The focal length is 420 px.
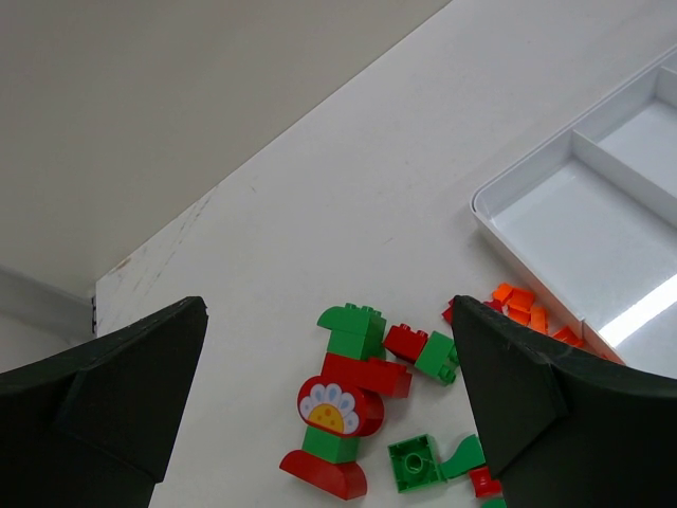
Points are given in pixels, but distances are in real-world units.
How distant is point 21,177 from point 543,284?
1.853 ft

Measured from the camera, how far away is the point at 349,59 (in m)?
0.553

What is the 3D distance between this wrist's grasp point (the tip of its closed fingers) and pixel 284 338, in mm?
279

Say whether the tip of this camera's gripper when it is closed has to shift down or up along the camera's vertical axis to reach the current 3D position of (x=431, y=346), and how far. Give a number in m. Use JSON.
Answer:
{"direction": "down", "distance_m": 0.049}

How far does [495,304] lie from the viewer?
322 millimetres

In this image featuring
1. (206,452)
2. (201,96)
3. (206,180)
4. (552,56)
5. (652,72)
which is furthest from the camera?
(206,180)

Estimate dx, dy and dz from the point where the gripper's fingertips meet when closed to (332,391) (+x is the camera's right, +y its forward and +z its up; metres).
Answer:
(-0.001, 0.169, -0.085)

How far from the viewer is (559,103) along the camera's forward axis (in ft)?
1.313

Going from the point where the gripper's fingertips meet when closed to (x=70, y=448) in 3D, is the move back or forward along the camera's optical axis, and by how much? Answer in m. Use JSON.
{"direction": "back", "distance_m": 0.072}

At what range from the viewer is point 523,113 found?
41.4 centimetres

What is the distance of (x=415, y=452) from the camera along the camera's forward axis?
29.6 centimetres

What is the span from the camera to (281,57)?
0.514 m

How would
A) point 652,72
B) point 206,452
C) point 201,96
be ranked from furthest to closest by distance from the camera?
point 201,96 > point 206,452 > point 652,72

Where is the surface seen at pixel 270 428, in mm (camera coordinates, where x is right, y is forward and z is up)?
(-65, 376, -153)

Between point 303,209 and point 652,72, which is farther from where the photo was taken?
point 303,209

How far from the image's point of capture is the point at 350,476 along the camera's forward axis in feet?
0.985

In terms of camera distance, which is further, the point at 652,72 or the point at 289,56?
the point at 289,56

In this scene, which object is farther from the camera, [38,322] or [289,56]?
[38,322]

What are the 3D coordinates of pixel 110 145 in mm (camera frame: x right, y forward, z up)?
(-281, 500, 139)

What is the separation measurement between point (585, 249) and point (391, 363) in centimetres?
17.4

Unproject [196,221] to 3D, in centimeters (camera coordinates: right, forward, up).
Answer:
(-20.4, 58.1, 5.4)

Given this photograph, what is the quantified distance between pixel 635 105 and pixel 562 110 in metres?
0.064

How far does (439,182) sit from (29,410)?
39.8cm

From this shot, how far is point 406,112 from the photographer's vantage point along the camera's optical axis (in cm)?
49.2

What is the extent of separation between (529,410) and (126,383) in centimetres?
9.2

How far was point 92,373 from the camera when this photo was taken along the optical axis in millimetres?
84

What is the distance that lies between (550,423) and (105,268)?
0.664 metres
